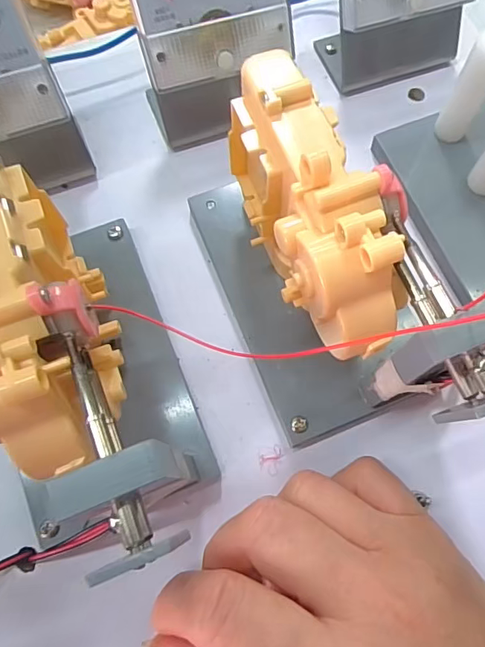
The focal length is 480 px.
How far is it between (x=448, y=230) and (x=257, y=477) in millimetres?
136

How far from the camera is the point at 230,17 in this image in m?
0.20

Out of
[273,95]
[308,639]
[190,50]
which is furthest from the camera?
[190,50]

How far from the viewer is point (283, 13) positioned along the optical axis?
20.6cm

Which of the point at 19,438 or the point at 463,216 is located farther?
the point at 463,216

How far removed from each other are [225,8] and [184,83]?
3.3 cm

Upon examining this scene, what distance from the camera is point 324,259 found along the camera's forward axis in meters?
0.13

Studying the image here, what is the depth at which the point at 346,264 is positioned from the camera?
13.4 centimetres

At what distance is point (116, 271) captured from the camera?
0.21 metres

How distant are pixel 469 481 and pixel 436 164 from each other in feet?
0.47

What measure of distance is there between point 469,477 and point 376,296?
0.10 meters

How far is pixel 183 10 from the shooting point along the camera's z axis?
201 mm

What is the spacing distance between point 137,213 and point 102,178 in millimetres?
26

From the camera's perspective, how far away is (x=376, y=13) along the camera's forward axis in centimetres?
22.2

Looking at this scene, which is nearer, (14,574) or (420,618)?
(420,618)

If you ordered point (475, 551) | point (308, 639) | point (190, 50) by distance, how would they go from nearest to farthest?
point (308, 639) < point (475, 551) < point (190, 50)

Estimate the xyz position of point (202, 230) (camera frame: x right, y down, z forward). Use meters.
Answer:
(-0.017, -0.041, 0.218)

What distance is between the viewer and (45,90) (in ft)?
0.65

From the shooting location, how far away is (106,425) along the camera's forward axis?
0.412 feet

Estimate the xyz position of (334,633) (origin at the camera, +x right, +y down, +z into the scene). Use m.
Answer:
(0.025, 0.086, 0.127)

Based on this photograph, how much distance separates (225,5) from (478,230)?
14.4 centimetres

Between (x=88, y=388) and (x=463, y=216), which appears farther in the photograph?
(x=463, y=216)

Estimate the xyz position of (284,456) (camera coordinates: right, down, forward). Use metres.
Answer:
(0.017, 0.054, 0.190)
